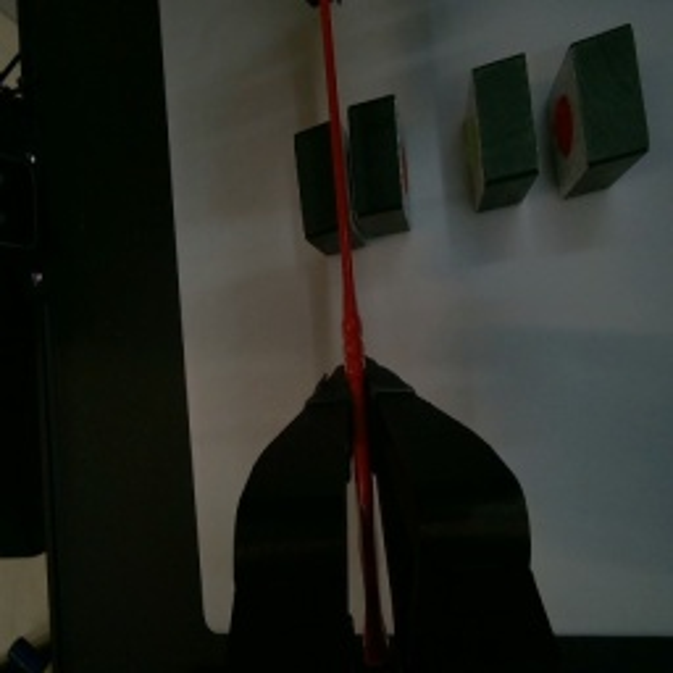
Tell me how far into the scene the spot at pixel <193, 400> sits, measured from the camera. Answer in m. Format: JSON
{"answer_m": 0.245}
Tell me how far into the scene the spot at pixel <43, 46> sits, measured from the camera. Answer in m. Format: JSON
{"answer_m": 0.286}
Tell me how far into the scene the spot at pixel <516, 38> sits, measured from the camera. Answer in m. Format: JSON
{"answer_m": 0.203}
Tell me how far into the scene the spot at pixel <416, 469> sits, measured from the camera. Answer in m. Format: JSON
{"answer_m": 0.079}
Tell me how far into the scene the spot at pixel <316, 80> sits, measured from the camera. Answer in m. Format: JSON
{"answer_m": 0.230}
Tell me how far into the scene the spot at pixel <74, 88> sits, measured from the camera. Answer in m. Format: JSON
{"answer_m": 0.277}
